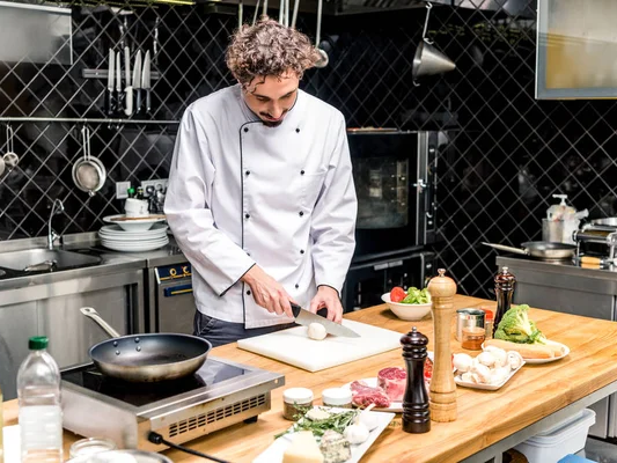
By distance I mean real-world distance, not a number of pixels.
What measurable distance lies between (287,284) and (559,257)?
194 centimetres

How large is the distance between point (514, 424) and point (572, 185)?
296cm

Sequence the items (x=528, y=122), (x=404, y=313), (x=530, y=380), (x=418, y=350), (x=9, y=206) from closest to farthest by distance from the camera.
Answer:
(x=418, y=350) → (x=530, y=380) → (x=404, y=313) → (x=9, y=206) → (x=528, y=122)

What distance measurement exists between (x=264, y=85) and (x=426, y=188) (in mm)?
2707

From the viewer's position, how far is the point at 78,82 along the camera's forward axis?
13.4ft

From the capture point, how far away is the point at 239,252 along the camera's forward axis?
8.21ft

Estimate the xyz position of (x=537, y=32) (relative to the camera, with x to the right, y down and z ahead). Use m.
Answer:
(1.16, -1.00, 4.18)

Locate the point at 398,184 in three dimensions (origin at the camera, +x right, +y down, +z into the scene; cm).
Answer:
(52, -27, 480)

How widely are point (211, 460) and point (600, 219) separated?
331cm

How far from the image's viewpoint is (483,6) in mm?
4752

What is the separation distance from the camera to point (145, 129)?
435 cm

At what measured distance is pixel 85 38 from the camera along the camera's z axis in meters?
4.07

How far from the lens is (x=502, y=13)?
4666mm

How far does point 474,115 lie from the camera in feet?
16.0

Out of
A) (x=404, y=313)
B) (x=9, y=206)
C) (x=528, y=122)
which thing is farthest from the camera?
(x=528, y=122)

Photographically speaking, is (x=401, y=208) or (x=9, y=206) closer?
(x=9, y=206)

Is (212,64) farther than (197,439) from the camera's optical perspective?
Yes

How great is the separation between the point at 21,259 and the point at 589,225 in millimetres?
2792

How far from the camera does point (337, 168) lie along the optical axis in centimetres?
281

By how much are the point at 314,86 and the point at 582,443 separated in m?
3.37

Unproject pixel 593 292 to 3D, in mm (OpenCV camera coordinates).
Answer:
(1352, 289, 3925)

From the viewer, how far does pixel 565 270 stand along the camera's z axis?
13.2ft

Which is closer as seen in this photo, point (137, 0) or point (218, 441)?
point (218, 441)
